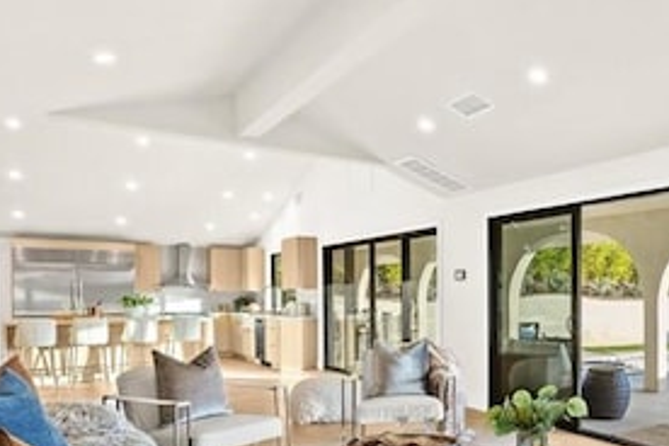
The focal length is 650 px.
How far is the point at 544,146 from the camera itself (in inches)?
193

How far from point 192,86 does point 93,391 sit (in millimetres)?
4948

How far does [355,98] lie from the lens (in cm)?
546

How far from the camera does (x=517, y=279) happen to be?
5848 millimetres

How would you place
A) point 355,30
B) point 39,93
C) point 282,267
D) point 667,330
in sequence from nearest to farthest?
1. point 355,30
2. point 39,93
3. point 667,330
4. point 282,267

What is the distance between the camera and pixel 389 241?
26.5ft

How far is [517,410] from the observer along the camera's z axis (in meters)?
2.40

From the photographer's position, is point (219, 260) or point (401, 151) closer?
point (401, 151)

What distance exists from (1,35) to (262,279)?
27.1 ft

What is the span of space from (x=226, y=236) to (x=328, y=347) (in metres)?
3.26

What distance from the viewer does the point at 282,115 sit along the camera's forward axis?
5.21 meters

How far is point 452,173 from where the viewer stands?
6013 mm

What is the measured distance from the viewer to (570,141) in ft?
15.4

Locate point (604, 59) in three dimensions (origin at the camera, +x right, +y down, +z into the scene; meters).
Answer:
(1.57, -0.95, 3.66)

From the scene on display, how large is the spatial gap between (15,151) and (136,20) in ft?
16.9

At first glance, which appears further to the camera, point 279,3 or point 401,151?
point 401,151

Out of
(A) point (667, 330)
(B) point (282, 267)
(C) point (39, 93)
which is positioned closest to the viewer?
(C) point (39, 93)

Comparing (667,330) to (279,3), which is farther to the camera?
(667,330)

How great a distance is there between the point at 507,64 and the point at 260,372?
7304mm

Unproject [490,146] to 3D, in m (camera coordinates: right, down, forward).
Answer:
(1.29, -0.61, 5.24)

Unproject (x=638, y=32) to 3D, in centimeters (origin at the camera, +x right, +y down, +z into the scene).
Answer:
(162, -102, 334)

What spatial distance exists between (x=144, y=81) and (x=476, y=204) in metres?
2.95

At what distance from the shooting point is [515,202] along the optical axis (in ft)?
18.9
